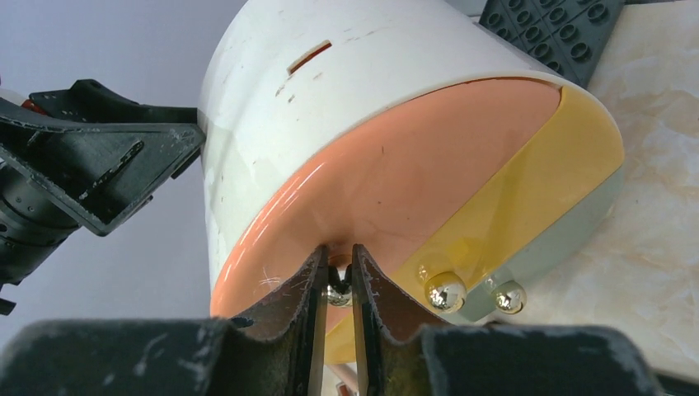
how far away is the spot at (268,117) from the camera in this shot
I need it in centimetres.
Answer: Roughly 14.9 centimetres.
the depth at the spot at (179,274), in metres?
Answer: Roughly 0.624 metres.
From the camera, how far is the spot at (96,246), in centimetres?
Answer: Roughly 53.5 centimetres.
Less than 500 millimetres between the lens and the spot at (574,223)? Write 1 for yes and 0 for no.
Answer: 1
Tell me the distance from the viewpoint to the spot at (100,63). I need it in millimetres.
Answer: Roughly 466 millimetres.
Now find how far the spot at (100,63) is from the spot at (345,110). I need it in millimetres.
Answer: Roughly 498 millimetres.
